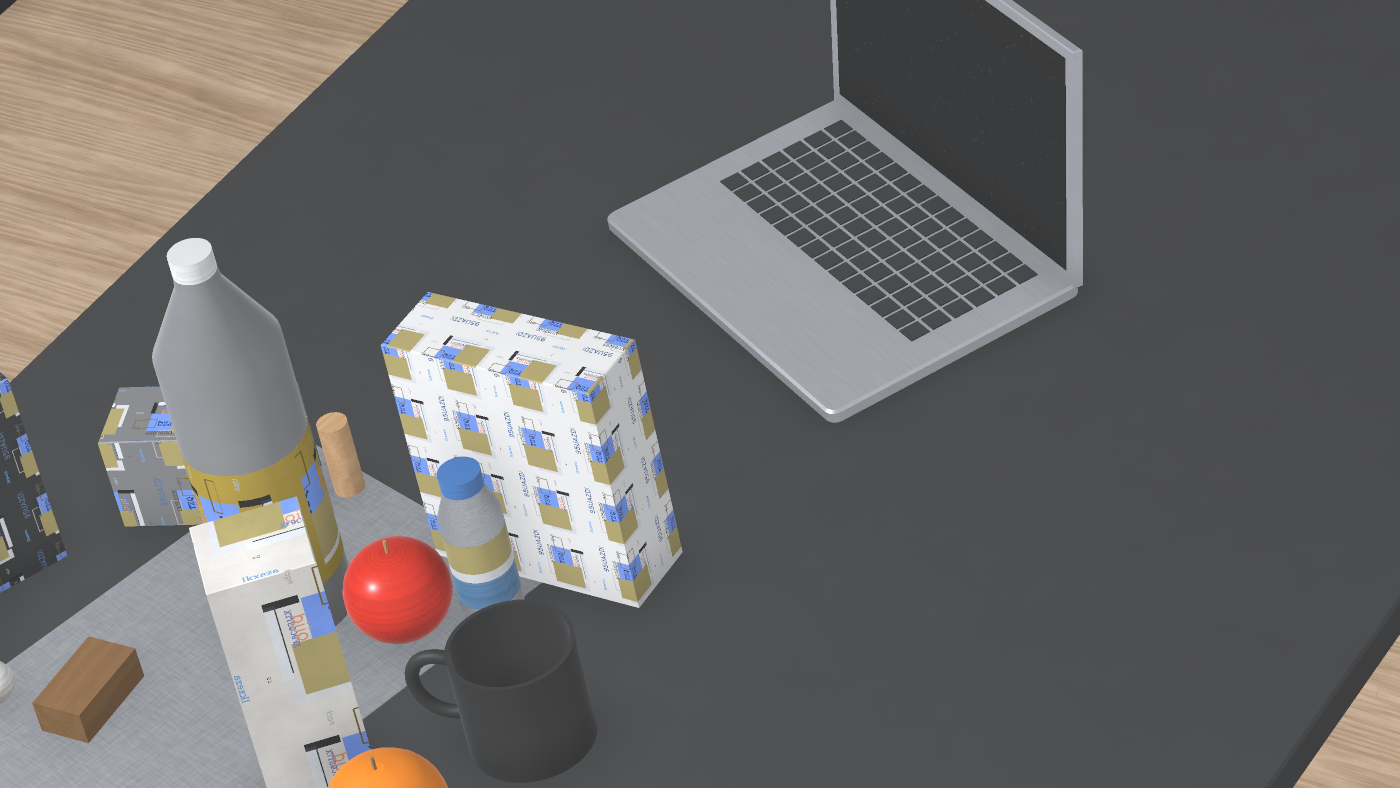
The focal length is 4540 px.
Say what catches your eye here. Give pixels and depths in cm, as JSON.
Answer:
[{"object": "box", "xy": [540, 440], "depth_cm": 303.8}, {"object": "mug", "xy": [514, 690], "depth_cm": 293.4}]

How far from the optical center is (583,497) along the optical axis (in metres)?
3.053

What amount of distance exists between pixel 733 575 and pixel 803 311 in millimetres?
273

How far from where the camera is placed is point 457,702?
2.976 metres

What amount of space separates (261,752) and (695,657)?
1.001 ft

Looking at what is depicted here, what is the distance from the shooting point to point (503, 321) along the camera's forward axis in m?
3.057

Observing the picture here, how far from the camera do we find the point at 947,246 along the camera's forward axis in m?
3.337

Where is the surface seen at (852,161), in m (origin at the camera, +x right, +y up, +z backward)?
(0.115, 0.176, -3.436)

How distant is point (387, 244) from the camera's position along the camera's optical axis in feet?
11.401

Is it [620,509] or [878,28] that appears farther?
[878,28]

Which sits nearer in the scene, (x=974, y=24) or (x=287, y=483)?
(x=287, y=483)

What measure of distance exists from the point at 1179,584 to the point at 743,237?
0.519 metres

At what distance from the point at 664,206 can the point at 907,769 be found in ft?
2.129

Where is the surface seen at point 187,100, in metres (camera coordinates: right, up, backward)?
(-0.547, 0.313, -4.848)

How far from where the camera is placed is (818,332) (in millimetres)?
3284

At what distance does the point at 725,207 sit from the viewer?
341.9cm

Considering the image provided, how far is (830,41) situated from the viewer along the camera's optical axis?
3587 millimetres

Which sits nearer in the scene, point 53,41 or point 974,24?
point 974,24
